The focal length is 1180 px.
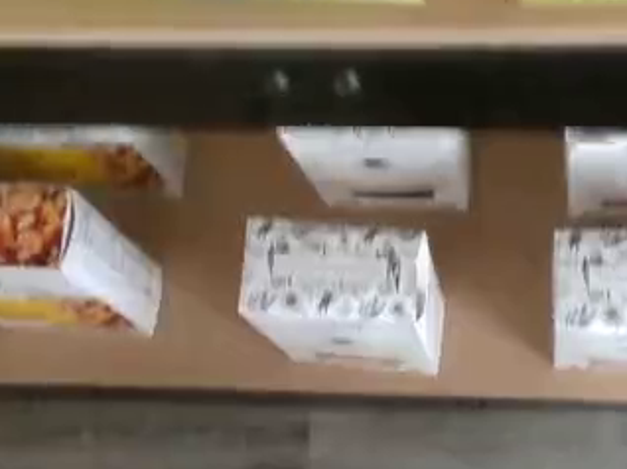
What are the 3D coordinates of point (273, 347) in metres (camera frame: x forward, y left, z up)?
(0.984, 0.034, -0.094)

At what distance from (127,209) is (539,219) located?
0.354 metres

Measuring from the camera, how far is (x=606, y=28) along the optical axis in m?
0.307

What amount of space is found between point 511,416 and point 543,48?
0.715 m

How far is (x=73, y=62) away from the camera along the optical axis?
34.8 cm

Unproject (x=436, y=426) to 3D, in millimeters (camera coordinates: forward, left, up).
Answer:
(1004, -105, -164)

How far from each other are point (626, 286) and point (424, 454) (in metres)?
0.302

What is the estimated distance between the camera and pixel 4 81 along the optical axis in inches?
14.41

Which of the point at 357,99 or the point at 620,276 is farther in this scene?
the point at 620,276

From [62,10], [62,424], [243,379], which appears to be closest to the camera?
[62,10]

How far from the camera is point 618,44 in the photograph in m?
0.310

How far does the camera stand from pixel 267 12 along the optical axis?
324mm

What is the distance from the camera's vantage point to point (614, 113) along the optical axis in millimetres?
350

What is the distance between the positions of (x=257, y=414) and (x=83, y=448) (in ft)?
0.516

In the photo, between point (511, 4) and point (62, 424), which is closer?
point (511, 4)

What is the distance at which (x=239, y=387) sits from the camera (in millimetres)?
978

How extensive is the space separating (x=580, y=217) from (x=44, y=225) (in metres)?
0.423

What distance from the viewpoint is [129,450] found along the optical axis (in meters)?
1.050

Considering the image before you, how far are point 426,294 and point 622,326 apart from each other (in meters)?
0.134

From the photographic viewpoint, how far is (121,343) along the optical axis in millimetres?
1009

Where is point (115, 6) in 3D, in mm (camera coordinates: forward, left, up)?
(332, 53, 60)

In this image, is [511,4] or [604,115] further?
[604,115]

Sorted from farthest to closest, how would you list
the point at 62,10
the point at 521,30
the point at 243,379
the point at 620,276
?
1. the point at 243,379
2. the point at 620,276
3. the point at 62,10
4. the point at 521,30
